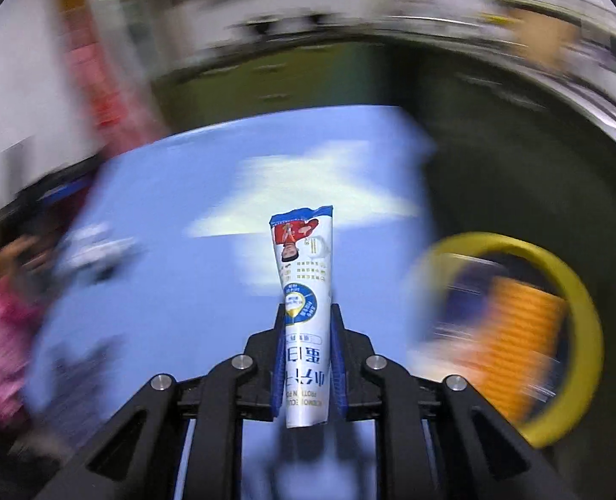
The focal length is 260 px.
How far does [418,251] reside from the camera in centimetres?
20.4

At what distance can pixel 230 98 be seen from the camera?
1499 millimetres

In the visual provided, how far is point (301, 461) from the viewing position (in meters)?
0.120

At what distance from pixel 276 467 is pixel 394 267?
16.8 cm

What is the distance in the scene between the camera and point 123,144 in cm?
101.6

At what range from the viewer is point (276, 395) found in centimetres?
6.9

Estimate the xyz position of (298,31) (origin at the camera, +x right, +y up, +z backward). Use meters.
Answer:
(-0.072, 1.657, -1.482)

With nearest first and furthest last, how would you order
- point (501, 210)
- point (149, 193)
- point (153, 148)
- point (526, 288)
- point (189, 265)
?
point (526, 288) < point (189, 265) < point (149, 193) < point (153, 148) < point (501, 210)

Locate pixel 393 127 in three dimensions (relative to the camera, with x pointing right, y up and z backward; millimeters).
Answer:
(119, 169, -324)

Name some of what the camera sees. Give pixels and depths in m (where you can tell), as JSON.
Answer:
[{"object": "yellow-rimmed bin", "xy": [583, 310]}, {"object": "blue tablecloth", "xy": [183, 293], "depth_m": 0.221}]

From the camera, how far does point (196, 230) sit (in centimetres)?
27.6

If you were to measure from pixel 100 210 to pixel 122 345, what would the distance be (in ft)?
1.116

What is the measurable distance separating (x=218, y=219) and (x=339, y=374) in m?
0.244

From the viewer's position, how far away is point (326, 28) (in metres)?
1.367

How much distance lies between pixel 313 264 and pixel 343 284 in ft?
0.284

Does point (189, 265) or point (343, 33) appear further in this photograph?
point (343, 33)

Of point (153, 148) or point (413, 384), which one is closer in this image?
point (413, 384)

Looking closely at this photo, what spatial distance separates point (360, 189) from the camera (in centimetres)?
26.5
